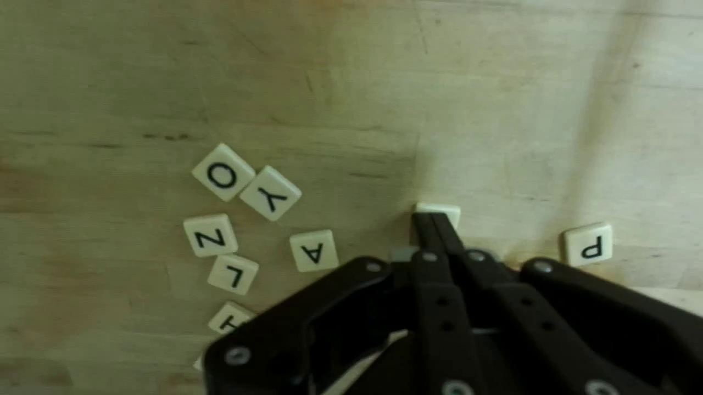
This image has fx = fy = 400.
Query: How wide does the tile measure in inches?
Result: 0.8
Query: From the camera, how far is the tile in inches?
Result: 7.0
